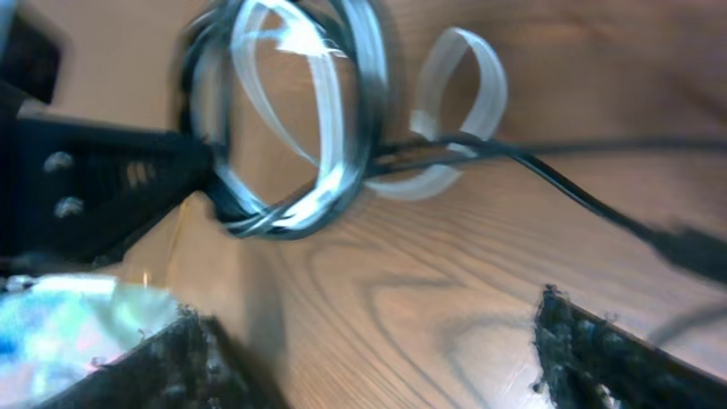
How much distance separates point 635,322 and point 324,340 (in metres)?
0.267

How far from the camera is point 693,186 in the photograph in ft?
0.576

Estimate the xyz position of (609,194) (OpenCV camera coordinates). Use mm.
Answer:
(138, -4, 203)

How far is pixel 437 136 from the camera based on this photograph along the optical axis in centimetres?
31.1

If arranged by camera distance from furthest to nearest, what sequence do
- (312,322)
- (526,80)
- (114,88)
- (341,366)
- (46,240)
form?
(114,88)
(312,322)
(341,366)
(526,80)
(46,240)

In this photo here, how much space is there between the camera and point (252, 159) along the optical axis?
24.84 inches

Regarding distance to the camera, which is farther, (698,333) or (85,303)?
(85,303)

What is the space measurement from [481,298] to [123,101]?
0.845m

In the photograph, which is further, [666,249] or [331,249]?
[331,249]

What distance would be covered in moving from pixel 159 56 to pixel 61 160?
78.3cm

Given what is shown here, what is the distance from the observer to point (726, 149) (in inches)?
6.69

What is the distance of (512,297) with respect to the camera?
231mm

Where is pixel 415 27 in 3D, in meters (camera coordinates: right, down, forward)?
(0.056, -0.176, 0.370)

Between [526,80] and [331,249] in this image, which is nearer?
[526,80]

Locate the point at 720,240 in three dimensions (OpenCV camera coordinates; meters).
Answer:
(0.162, 0.017, 0.164)

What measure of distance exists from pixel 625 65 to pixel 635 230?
3.81 inches

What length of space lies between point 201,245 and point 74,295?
342 mm

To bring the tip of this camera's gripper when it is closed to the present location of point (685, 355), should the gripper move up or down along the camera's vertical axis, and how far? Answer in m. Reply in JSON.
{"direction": "down", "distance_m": 0.034}

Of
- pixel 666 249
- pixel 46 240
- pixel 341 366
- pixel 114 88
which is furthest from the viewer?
pixel 114 88

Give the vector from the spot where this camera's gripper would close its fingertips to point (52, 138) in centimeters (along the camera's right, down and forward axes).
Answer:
(-13.3, -6.3, 6.4)

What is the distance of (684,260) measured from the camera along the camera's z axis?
172 mm

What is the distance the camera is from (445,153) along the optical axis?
0.300 metres

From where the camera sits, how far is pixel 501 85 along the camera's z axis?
27.5 centimetres

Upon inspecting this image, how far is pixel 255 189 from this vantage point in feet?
1.944

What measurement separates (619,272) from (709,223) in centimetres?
4.3

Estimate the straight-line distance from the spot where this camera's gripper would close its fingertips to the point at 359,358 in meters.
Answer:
0.251

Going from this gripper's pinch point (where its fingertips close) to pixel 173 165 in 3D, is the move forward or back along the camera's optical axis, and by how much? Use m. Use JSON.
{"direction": "forward", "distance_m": 0.081}
